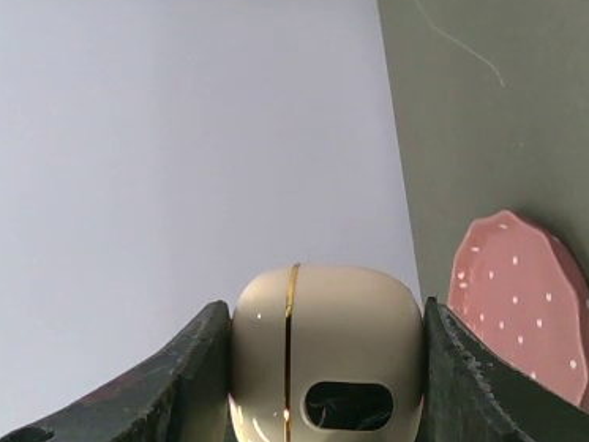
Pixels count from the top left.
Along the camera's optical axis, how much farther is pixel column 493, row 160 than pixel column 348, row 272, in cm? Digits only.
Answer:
38.9
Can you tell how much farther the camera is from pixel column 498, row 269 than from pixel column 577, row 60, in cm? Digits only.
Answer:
9.7
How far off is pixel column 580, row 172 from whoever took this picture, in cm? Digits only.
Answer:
41.7
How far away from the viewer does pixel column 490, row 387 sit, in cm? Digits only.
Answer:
9.1
